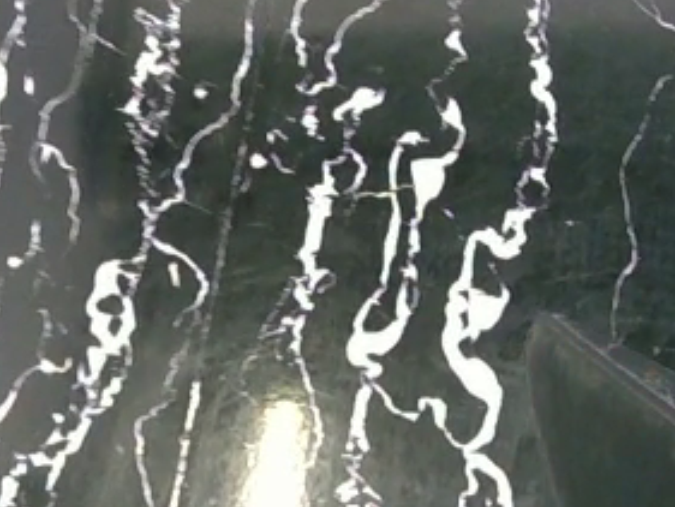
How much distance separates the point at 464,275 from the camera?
1.286 feet

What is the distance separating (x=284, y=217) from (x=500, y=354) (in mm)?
112

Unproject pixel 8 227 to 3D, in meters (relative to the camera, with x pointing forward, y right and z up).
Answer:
(0.467, -0.167, 0.013)

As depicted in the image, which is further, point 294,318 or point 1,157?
point 1,157

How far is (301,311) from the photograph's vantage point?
41.0 cm

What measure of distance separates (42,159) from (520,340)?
0.831 ft

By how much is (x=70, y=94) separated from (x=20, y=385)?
0.15 m

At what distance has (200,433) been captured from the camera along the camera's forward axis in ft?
1.35

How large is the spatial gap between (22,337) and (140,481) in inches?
3.77

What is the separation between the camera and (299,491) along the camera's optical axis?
1.290 feet

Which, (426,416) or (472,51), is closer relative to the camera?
(426,416)

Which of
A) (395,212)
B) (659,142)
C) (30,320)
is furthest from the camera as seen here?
(30,320)

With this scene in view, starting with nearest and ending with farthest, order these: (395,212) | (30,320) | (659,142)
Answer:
(659,142)
(395,212)
(30,320)

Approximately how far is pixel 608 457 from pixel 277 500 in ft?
0.96

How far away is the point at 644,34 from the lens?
1.283 ft

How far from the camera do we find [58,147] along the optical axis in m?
0.47

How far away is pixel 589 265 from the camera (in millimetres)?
378

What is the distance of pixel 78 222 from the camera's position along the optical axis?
1.493 feet

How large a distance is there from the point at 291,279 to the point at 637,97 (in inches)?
6.38

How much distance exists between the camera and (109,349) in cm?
43.4

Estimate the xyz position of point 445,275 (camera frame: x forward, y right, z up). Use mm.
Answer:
(394, 44, -9)

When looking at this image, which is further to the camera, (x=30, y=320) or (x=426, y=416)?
(x=30, y=320)

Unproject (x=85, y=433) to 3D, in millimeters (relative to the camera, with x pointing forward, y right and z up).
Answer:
(428, -116, -83)
